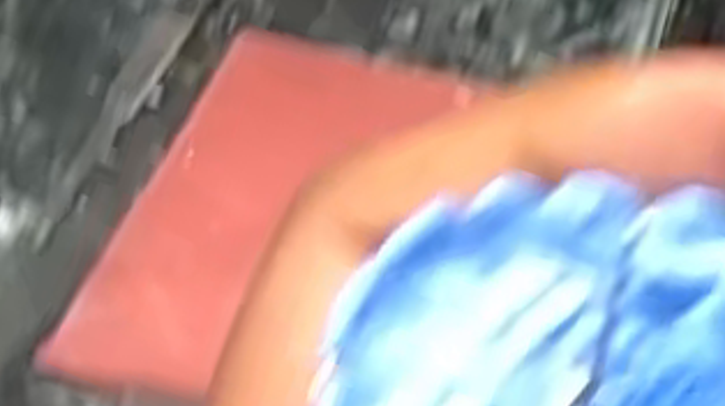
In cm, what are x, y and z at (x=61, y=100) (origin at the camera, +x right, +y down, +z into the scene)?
(-7.1, -2.4, 34.7)

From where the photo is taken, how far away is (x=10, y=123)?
34.4cm

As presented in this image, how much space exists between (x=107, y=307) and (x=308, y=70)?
7.5cm

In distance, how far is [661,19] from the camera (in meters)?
0.35

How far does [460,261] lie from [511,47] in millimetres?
218

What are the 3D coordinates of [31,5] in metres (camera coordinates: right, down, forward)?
(-0.082, -0.049, 0.366)

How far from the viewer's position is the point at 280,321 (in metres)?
0.15

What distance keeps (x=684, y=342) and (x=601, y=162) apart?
1.9 centimetres

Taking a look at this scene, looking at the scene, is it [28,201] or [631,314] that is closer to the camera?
[631,314]

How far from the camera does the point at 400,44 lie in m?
0.35

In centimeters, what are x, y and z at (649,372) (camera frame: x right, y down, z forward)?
(2.6, 1.5, 13.4)

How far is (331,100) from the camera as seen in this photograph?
33.4 cm

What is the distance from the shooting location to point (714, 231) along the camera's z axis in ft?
0.43

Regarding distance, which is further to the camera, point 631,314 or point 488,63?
point 488,63

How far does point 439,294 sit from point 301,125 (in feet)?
0.65

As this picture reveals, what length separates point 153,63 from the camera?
1.149 feet

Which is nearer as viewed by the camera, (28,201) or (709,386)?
(709,386)

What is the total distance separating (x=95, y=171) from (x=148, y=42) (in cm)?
3.9

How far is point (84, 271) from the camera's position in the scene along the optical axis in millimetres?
315

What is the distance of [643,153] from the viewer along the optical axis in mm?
138

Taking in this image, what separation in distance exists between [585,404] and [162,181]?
203 millimetres
